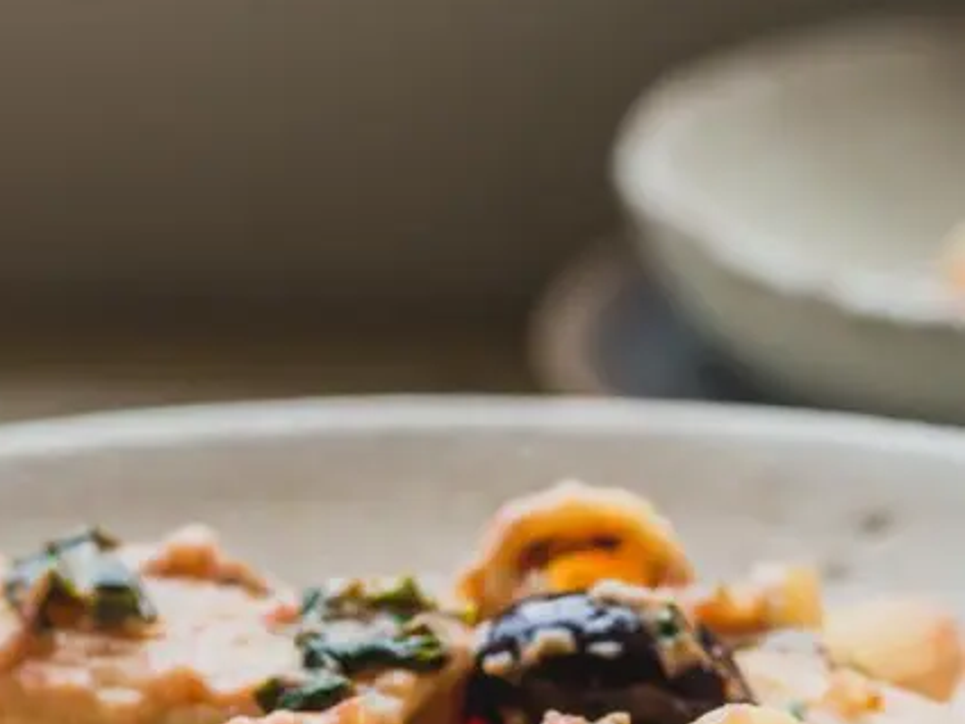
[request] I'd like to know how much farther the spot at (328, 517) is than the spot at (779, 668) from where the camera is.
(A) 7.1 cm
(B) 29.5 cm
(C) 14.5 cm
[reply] A
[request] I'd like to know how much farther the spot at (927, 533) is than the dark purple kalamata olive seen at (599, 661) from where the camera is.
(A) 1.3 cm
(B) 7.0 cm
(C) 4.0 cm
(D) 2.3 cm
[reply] B
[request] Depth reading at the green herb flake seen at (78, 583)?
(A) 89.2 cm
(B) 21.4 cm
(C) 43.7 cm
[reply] C
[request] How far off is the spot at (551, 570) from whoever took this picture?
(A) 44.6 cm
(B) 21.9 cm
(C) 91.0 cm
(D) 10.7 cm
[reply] A
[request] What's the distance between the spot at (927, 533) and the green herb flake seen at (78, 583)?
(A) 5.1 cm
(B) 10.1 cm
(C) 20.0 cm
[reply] B
